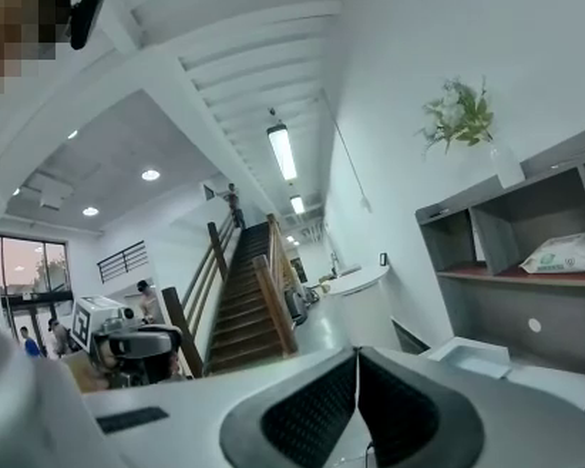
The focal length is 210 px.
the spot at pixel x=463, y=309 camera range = 2.2 ft.
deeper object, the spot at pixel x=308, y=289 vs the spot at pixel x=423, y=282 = The spot at pixel x=308, y=289.
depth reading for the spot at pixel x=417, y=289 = 4.0 ft.
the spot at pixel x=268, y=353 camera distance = 8.9 ft.
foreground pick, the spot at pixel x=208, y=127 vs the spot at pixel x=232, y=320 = The spot at pixel x=208, y=127.
